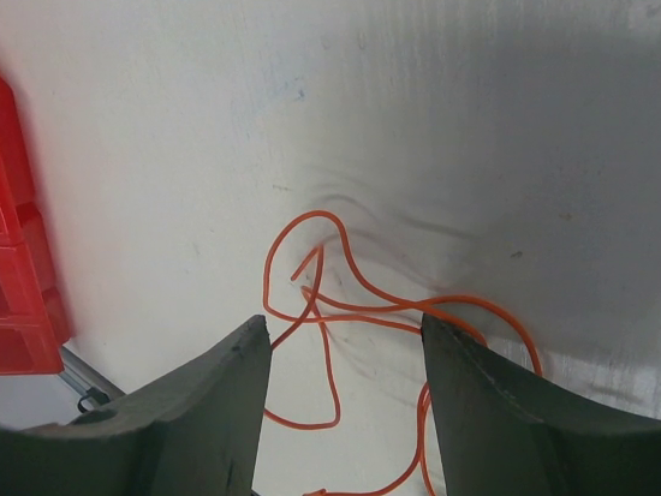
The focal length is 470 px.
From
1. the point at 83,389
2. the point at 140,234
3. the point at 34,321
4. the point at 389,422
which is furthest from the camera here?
the point at 83,389

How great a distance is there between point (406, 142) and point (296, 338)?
11.5cm

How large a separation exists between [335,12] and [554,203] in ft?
0.241

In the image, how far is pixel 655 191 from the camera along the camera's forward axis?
9.2 centimetres

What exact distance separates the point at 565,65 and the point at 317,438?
8.30 inches

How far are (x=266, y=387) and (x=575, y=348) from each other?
0.286 ft

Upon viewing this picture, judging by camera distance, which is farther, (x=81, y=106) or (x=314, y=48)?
(x=81, y=106)

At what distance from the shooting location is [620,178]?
95mm

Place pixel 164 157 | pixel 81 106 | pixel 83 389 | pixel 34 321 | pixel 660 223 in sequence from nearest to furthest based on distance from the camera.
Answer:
pixel 660 223, pixel 164 157, pixel 81 106, pixel 34 321, pixel 83 389

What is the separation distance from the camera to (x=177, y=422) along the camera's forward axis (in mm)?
70

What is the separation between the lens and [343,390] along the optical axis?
205mm

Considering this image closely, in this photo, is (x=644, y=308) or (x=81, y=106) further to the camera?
(x=81, y=106)

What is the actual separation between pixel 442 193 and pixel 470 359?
0.047m

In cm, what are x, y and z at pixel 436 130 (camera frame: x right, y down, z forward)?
(2.7, -3.0, 11.9)

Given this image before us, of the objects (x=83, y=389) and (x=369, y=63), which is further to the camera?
(x=83, y=389)

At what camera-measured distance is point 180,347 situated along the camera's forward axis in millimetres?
317

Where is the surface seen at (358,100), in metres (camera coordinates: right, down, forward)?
(0.008, -0.041, 0.130)

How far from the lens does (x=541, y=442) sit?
2.28 inches

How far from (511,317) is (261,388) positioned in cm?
7.3

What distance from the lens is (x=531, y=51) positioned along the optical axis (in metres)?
0.096

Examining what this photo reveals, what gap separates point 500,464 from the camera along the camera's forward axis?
0.241 ft

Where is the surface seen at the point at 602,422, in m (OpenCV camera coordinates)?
(0.038, 0.024, 0.062)

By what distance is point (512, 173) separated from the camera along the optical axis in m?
0.110
